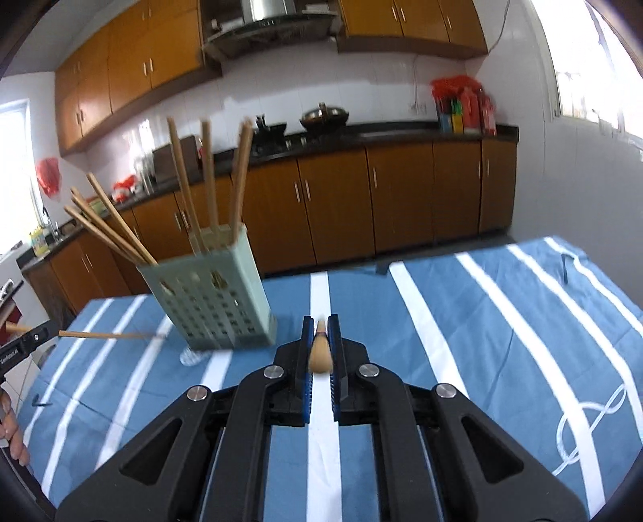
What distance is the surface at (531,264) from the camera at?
33.5 centimetres.
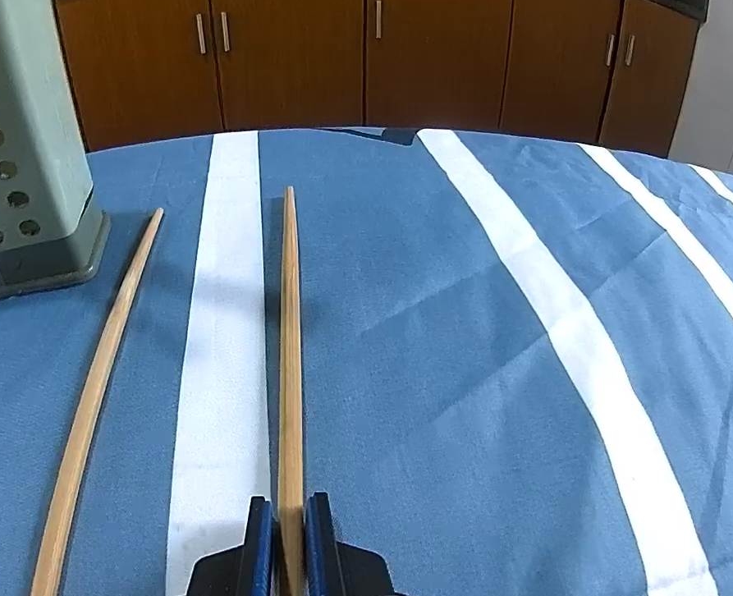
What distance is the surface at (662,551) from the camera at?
11.8 centimetres.
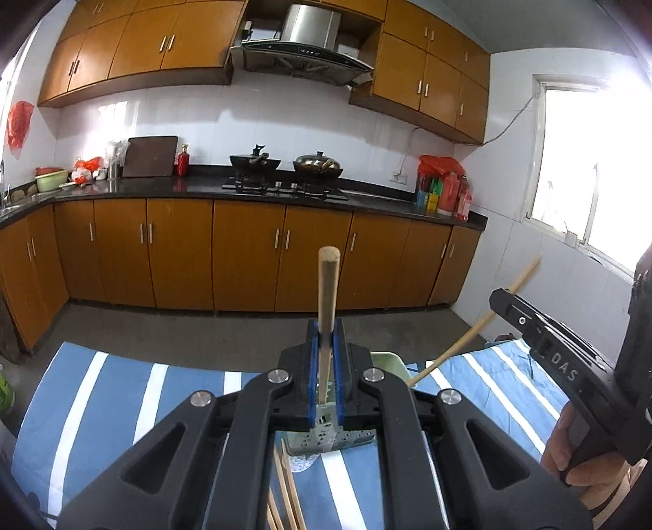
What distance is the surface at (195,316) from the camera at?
138.1 centimetres.
